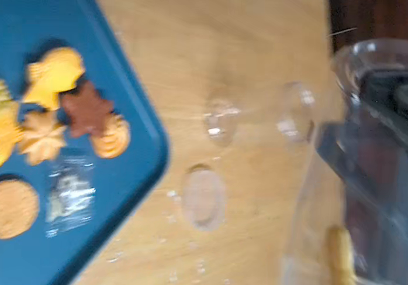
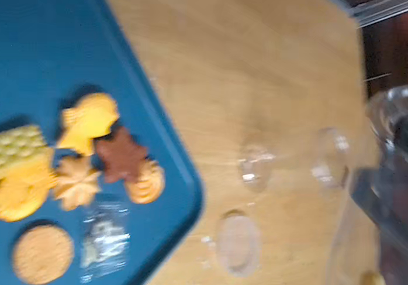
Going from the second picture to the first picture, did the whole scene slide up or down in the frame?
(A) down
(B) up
(B) up
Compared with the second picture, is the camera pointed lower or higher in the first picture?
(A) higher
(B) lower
(B) lower
